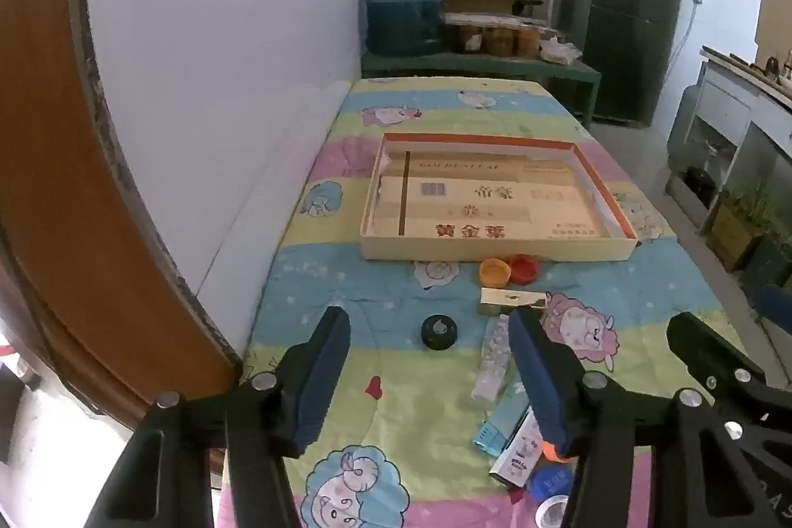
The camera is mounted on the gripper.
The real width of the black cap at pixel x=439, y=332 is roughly 0.030 metres.
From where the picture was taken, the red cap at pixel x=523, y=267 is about 0.332 metres away.
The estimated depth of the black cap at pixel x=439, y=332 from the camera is 0.271 metres.
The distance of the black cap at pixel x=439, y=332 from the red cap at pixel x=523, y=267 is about 0.114 metres.
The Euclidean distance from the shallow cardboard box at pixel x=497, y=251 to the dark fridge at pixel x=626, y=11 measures 2.173 metres.
